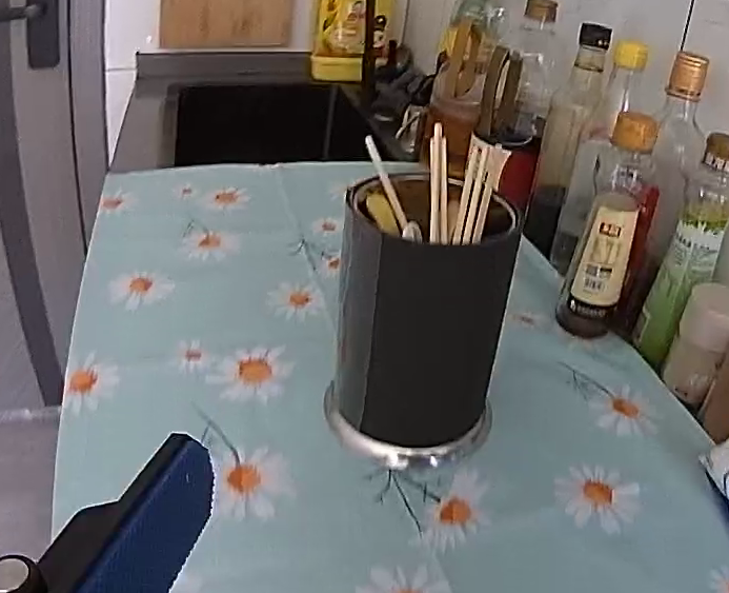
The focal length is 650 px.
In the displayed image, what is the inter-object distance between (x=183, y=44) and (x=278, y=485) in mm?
988

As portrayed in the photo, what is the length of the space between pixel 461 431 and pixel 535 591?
124mm

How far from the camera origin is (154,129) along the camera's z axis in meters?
0.935

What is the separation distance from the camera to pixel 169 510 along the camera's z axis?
0.098 metres

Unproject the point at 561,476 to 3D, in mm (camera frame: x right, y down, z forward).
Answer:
(131, 125, 418)

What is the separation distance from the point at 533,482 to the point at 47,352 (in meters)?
1.391

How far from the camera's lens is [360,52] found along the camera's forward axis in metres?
1.158

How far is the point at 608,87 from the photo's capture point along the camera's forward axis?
1.812 feet

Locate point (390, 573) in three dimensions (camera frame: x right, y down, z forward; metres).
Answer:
(0.010, 0.159, 0.350)

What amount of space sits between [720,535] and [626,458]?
3.59 inches

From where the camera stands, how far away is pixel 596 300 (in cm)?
53.4

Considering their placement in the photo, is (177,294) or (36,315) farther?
(36,315)

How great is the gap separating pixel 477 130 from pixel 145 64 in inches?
29.67

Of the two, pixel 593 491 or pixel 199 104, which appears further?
pixel 199 104

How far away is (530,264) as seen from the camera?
657 mm

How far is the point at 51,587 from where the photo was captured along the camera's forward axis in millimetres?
73

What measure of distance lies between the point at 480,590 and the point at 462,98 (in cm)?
59.2

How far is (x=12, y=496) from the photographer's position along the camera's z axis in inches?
53.32

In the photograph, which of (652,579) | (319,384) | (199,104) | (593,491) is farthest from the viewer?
(199,104)

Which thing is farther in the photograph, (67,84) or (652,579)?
(67,84)

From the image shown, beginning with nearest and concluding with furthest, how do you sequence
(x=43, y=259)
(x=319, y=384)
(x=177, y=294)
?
(x=319, y=384), (x=177, y=294), (x=43, y=259)

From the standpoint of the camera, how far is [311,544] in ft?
1.199

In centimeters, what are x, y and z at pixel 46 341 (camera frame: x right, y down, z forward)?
(-78.5, 11.7, 145.8)
